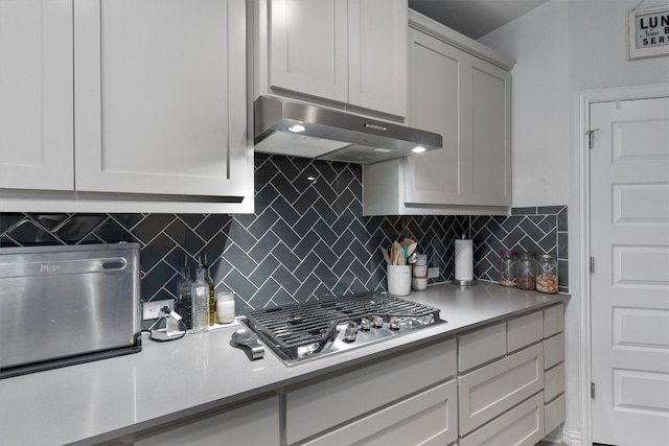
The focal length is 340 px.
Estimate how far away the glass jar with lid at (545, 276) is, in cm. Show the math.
Endpoints: (547, 253), (547, 293)
Physical size: about 24.2 cm
Apparent size = 293 - 253 = 40 px
Distance from the camera = focal length * physical size / apparent size = 340 * 24.2 / 40 = 205.7 cm
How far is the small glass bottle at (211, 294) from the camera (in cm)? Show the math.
Endpoints: (206, 255), (212, 326)
Physical size: about 29.7 cm
Apparent size = sqrt((212 - 206)^2 + (326 - 255)^2) = 71 px
Distance from the camera = focal length * physical size / apparent size = 340 * 29.7 / 71 = 142.2 cm
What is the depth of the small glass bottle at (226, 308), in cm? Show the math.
Endpoints: (225, 291), (225, 324)
Physical size: about 13.7 cm
Apparent size = 324 - 291 = 33 px
Distance from the camera = focal length * physical size / apparent size = 340 * 13.7 / 33 = 141.2 cm
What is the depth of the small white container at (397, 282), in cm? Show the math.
Endpoints: (399, 265), (399, 296)
Physical size: about 17.6 cm
Apparent size = 296 - 265 = 31 px
Distance from the camera = focal length * physical size / apparent size = 340 * 17.6 / 31 = 193.0 cm
